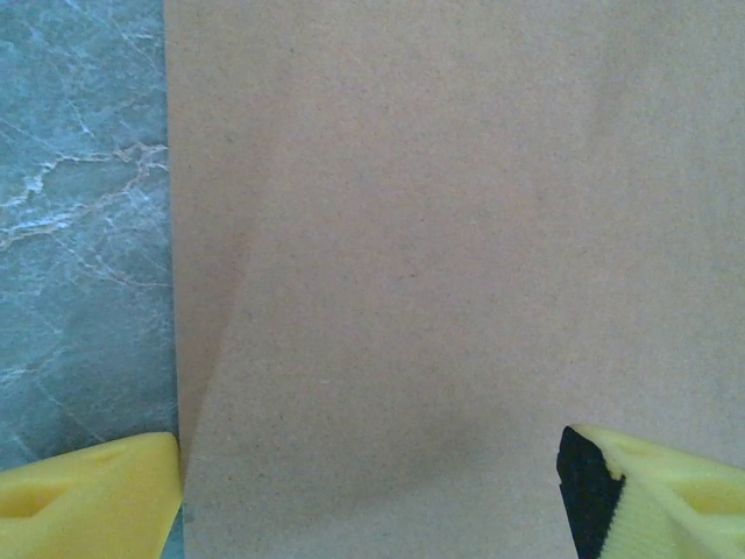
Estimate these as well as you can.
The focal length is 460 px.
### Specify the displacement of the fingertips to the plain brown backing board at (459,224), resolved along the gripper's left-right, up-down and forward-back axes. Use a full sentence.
The hand-frame displacement from the fingertips to the plain brown backing board is 2.0 centimetres to the right, 3.7 centimetres up and 3.5 centimetres forward.

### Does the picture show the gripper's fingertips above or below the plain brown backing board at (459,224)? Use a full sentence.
In the picture, the gripper's fingertips are below the plain brown backing board at (459,224).

